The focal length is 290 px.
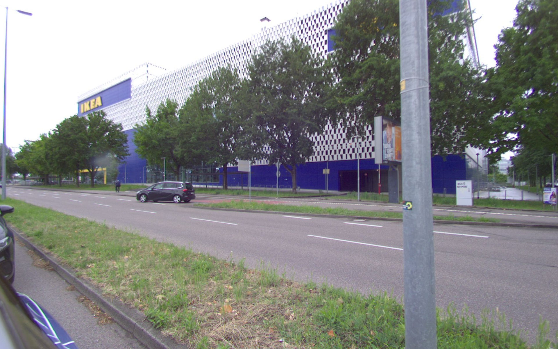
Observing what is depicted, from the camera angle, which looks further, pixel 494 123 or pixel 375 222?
pixel 494 123

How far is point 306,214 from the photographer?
1347 centimetres

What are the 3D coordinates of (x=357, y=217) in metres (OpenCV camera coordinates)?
(3.58, 1.87, 12.59)

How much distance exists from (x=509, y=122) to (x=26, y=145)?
3876 inches

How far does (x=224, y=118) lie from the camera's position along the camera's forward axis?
113ft

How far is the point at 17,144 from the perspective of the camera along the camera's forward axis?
249 ft

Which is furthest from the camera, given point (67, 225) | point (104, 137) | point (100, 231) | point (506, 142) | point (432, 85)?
point (104, 137)

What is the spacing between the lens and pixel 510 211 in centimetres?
1479

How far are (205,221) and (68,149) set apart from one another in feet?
184

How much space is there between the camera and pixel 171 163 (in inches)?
1854

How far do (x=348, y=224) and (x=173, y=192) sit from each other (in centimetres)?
1531

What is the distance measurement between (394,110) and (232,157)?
69.3 ft

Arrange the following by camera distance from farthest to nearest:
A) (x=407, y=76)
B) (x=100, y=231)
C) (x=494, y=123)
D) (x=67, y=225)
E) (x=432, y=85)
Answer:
1. (x=494, y=123)
2. (x=67, y=225)
3. (x=100, y=231)
4. (x=407, y=76)
5. (x=432, y=85)

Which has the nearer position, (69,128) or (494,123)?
(494,123)

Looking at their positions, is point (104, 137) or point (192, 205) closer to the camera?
point (192, 205)

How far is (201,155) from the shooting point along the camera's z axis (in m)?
41.2

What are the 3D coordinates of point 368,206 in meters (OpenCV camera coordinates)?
(5.68, 1.93, 17.61)

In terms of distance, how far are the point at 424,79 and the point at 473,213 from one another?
1450 cm

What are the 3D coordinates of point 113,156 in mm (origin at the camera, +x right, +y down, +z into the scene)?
(-33228, -3491, 59801)

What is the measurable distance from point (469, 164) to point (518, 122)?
72.7ft

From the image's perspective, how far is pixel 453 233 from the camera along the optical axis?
8.79m

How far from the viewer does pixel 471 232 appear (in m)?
8.76

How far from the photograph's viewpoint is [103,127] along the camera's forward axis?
56.0m
